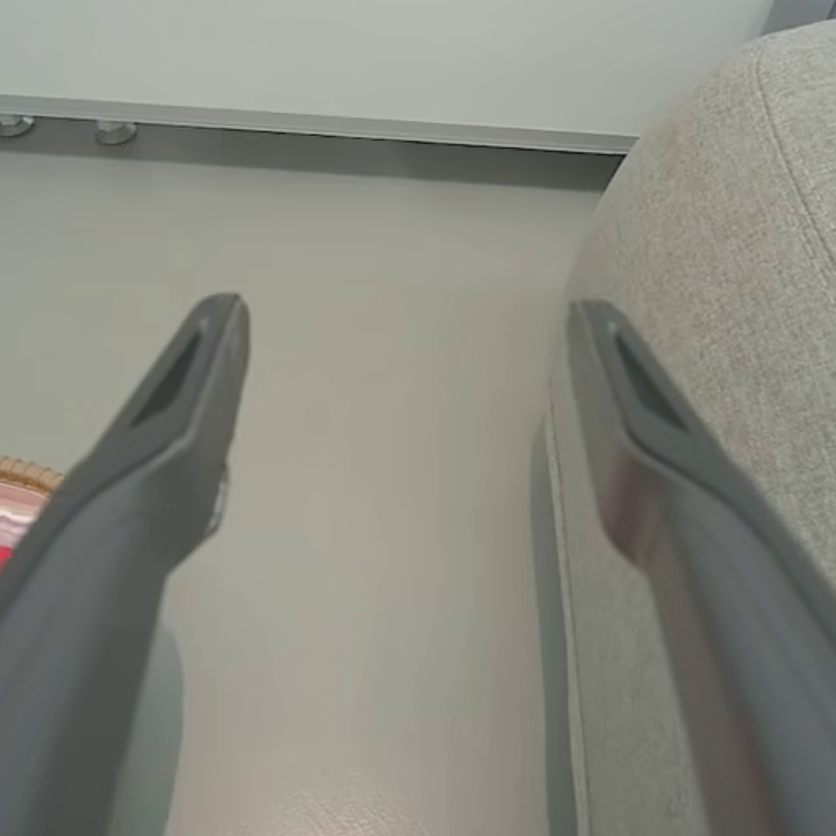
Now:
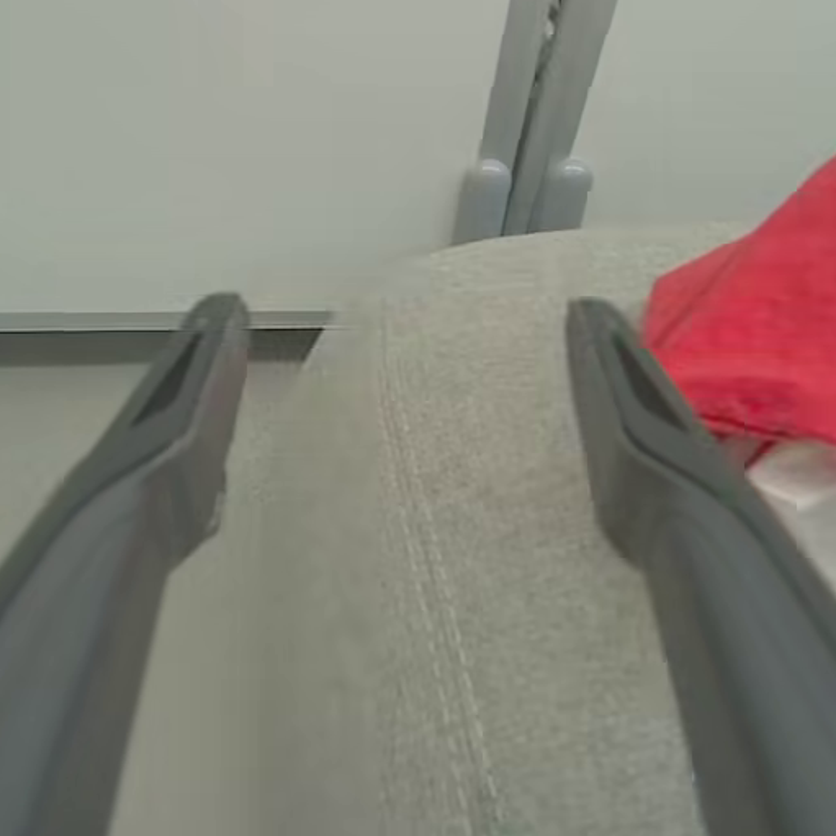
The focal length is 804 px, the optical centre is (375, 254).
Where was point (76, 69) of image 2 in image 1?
out of view
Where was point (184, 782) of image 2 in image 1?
[451, 552]
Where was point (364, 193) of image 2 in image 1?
[663, 1]
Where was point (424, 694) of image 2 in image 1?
out of view
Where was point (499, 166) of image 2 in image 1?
out of view
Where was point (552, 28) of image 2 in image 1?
out of view
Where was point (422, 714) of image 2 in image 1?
out of view
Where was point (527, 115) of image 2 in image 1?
out of view
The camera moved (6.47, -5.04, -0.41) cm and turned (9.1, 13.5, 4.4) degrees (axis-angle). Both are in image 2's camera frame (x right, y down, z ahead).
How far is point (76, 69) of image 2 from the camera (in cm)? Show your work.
Same point in image 1: out of view, so can't triangulate
Depth by eye ≈ 55.3 cm
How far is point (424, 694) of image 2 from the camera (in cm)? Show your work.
Same point in image 1: out of view, so can't triangulate
Depth by eye ≈ 22.3 cm
